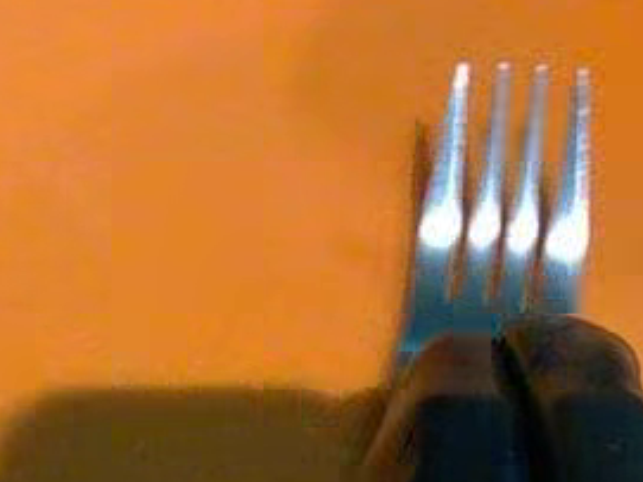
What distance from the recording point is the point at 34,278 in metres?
0.150

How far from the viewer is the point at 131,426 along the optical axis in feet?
0.441

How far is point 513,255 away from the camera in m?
0.136

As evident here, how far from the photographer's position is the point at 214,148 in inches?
6.36

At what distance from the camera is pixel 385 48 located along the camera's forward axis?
16.8 centimetres

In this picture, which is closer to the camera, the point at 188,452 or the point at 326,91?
the point at 188,452

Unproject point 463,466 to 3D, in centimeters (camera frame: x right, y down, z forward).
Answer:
(1.0, 1.6, 6.6)

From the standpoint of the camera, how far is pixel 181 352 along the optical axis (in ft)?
0.459

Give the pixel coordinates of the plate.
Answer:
(13,134)

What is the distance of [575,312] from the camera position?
0.130 meters

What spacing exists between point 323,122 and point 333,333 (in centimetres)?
4.0

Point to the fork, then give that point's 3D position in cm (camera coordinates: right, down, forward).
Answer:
(497, 207), at (2.6, -0.5, 14.1)

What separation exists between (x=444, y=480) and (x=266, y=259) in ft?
0.278

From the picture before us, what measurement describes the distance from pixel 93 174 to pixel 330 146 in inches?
1.52

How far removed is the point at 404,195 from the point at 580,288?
0.103ft

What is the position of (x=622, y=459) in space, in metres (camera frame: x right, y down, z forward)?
(0.021, 0.015, 0.066)

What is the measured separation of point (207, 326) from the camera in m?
0.142
